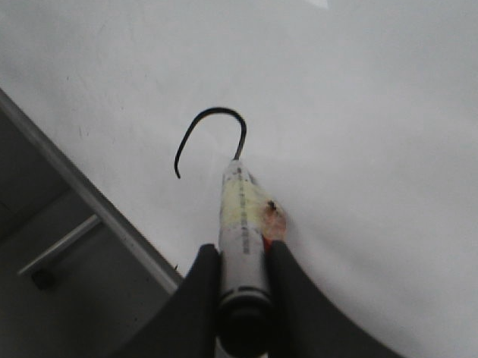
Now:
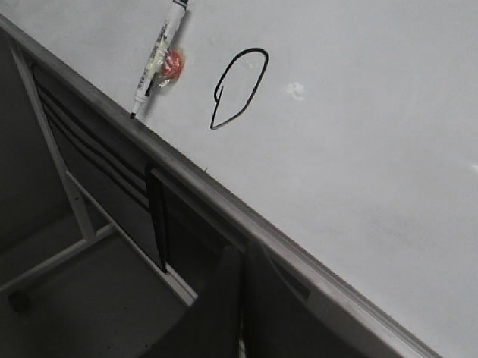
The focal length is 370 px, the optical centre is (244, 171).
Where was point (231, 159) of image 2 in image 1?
hidden
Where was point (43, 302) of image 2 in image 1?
[67, 277]
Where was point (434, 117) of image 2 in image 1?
out of view
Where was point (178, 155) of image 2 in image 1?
[141, 240]
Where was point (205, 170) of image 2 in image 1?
[175, 268]
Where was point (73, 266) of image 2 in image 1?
[91, 239]
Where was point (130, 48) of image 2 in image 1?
[61, 76]
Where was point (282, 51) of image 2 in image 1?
[267, 123]
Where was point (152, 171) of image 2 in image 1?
hidden
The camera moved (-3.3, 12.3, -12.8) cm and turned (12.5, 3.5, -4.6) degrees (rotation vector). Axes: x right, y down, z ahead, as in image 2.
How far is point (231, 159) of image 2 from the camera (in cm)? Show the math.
Same point in image 1: hidden, so can't triangulate
Estimated depth ≈ 35.3 cm
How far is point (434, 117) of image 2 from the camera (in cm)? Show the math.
Same point in image 1: out of view, so can't triangulate
Estimated depth ≈ 25.4 cm
